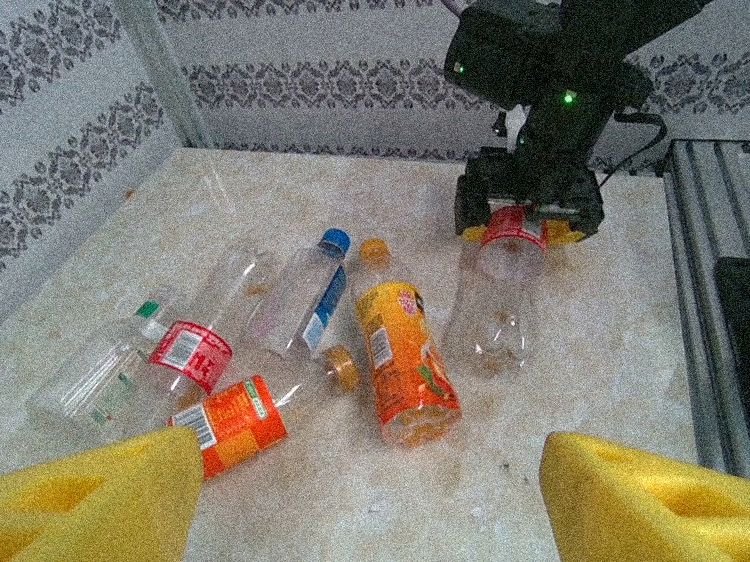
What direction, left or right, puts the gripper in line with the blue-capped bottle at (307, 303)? left
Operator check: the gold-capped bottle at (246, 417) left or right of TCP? left
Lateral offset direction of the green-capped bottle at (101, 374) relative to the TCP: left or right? left
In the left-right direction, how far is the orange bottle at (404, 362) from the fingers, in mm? right: 26
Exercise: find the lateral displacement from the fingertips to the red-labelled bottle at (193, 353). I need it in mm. left: 150
